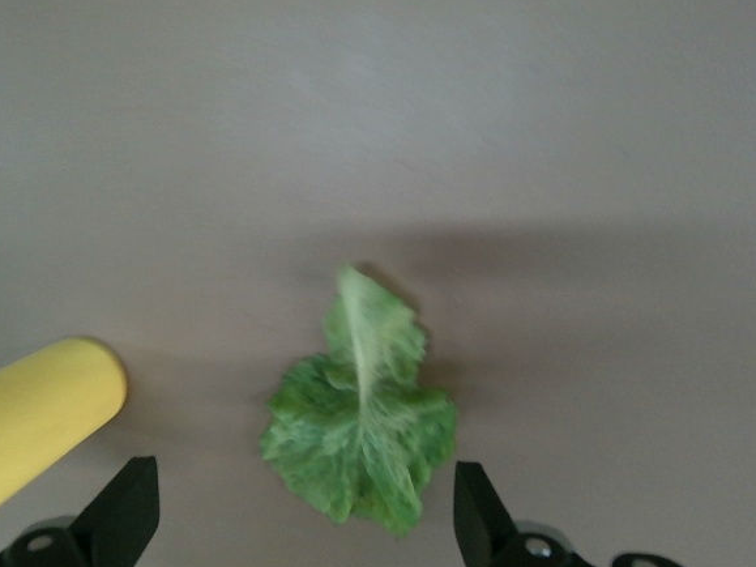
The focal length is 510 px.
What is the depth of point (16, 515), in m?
0.391
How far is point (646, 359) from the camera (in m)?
0.282
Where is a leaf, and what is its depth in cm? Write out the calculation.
Pixel: (357, 438)
Opposite edges: (293, 367), (452, 454)
Apparent size = sqrt((452 - 293)**2 + (454 - 367)**2) = 181 px
Actual size ~ 11.4 cm
Depth = focal length * actual size / apparent size = 510 * 11.4 / 181 = 32.1 cm
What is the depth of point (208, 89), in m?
0.289
